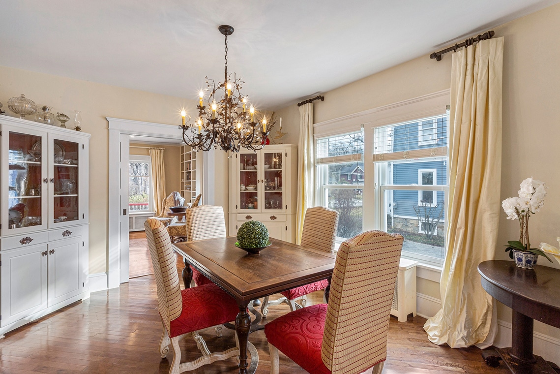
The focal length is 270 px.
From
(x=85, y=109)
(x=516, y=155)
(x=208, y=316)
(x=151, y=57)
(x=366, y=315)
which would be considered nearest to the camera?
(x=366, y=315)

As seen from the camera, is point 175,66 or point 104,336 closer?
point 104,336

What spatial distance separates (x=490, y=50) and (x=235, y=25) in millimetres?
2062

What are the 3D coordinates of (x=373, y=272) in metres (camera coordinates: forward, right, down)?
(1.29, 0.45, 0.41)

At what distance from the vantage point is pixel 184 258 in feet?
7.66

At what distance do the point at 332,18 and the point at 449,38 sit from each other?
1.13m

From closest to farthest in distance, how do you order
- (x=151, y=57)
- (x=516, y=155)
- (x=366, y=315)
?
(x=366, y=315)
(x=516, y=155)
(x=151, y=57)

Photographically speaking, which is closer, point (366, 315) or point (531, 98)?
point (366, 315)

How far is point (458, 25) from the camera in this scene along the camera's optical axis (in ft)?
7.06

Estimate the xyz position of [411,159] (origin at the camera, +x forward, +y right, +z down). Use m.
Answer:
(2.78, 1.38, -0.29)

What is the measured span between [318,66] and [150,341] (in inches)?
122

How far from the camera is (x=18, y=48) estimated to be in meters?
2.49

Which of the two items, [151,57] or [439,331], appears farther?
[151,57]

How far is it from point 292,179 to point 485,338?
2817mm

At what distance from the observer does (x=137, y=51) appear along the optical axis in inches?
100

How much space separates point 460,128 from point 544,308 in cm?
150

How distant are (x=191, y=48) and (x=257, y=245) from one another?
193 centimetres

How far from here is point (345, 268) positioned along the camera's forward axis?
117 centimetres

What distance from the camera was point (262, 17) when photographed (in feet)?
6.66

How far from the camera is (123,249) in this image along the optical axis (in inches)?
142

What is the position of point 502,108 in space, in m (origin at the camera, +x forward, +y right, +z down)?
(2.15, 1.80, -0.64)

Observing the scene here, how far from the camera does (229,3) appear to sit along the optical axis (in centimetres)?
186

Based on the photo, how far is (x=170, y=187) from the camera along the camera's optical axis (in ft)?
25.4
